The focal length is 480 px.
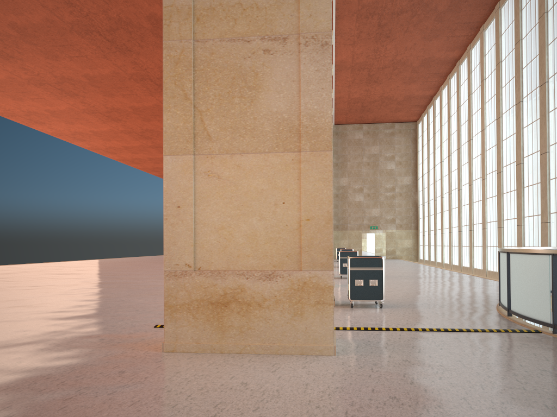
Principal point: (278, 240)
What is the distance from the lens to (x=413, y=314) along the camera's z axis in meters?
13.0

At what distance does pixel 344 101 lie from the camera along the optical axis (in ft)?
170

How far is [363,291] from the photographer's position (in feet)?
46.8

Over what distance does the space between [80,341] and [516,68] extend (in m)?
28.0

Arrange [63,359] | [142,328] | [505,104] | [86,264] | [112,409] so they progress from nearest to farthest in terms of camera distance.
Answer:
1. [112,409]
2. [63,359]
3. [142,328]
4. [505,104]
5. [86,264]

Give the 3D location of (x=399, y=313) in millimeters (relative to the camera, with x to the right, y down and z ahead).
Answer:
(3313, 2017, 13175)

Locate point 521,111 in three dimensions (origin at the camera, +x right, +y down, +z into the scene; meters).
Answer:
(13.72, -7.27, 27.19)

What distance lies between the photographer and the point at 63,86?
46400 mm

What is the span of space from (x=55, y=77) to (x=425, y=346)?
45.1 metres

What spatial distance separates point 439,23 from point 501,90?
7.11m

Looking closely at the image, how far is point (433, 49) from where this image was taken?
3816 cm

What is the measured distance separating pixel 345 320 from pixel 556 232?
1636cm

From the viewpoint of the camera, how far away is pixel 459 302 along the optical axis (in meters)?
15.5

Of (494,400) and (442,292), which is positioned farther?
(442,292)

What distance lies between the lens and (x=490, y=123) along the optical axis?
32.8m

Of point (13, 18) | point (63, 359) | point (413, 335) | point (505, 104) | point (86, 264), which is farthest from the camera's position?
point (86, 264)

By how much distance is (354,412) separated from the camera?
5.44 metres

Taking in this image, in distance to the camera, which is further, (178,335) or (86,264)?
(86,264)

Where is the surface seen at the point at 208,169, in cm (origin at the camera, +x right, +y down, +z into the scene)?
(-124, -126, 857)

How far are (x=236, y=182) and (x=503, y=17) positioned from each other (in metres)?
29.4

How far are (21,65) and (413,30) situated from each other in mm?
32200

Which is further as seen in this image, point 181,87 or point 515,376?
point 181,87

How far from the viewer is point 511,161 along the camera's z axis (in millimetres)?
29051
